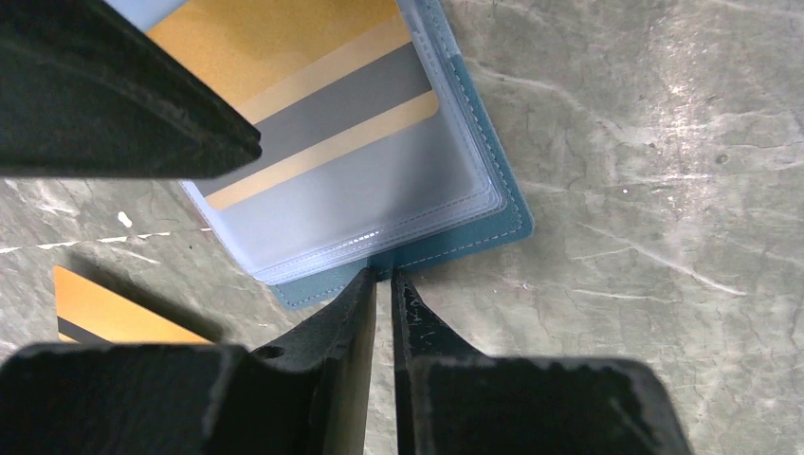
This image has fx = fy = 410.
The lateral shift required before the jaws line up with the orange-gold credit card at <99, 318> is 13.9 cm to the left.
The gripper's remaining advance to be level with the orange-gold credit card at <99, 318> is 0.8 cm.
